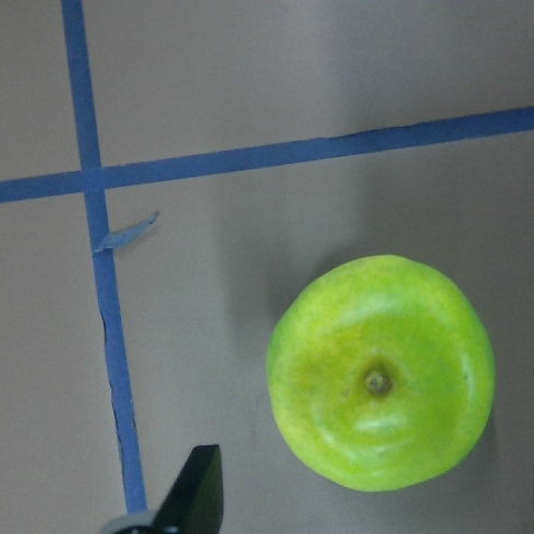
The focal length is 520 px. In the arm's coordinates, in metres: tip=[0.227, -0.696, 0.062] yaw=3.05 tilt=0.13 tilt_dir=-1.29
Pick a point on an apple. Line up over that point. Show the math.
Apple: at (381, 373)
Spot straight below the gripper: (375, 442)
Offset right in the picture ≈ 0.002 m
Offset up in the picture ≈ 0.023 m
Picture right, in the arm's axes = (cos(yaw), sin(yaw)) = (cos(3.05), sin(3.05)) = (-0.996, 0.091)
Picture up, in the arm's axes = (-sin(yaw), cos(yaw)) = (-0.091, -0.996)
Move = offset right × picture right + offset up × picture up = 0.002 × (-0.996, 0.091) + 0.023 × (-0.091, -0.996) = (-0.004, -0.023) m
Goal = tip + move = (0.227, -0.696) + (-0.004, -0.023) = (0.223, -0.719) m
Length of the move = √((-0.004)² + (-0.023)²) = 0.023 m
Lined up to begin with (within 0.02 m)? 0.023 ≥ 0.02, so no
